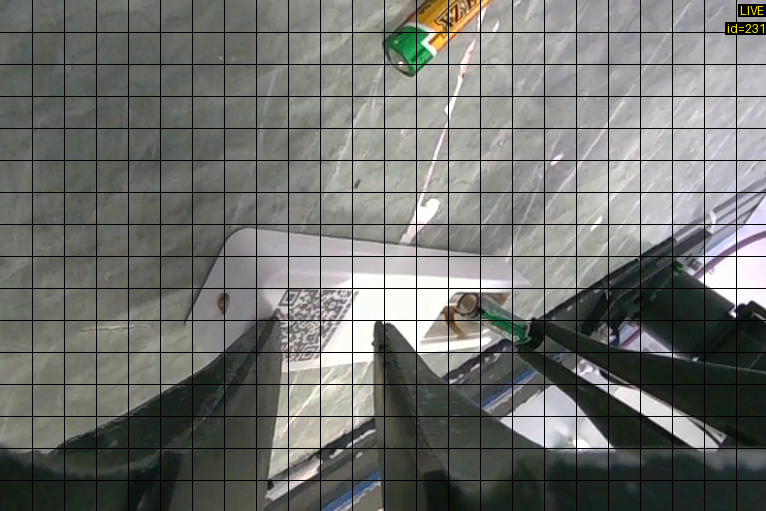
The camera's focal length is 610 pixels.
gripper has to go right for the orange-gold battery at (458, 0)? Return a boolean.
True
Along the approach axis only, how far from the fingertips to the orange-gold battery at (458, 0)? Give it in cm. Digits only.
5.5
